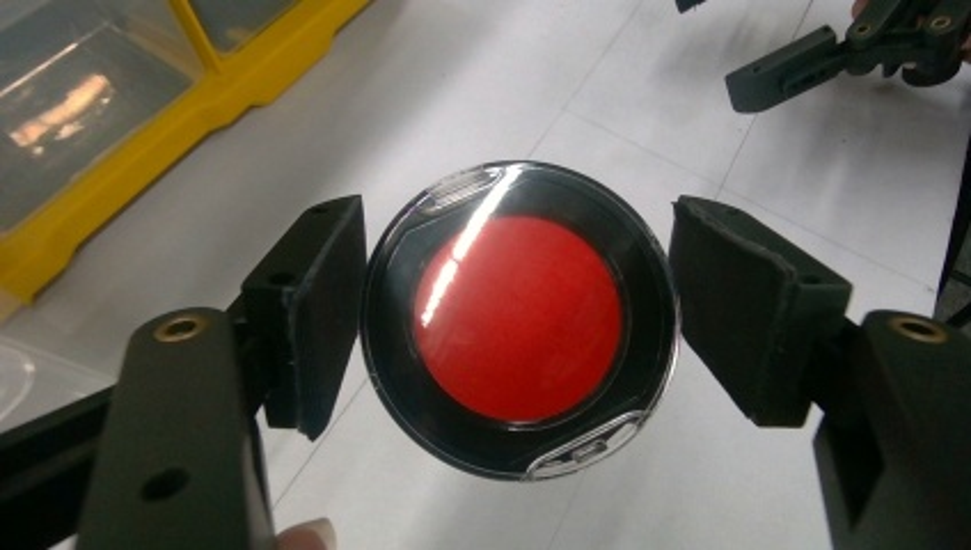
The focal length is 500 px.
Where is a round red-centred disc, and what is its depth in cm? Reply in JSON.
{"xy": [516, 301], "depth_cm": 8.9}
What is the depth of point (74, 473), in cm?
6.3
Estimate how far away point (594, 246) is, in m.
0.09
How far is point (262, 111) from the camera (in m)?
0.26
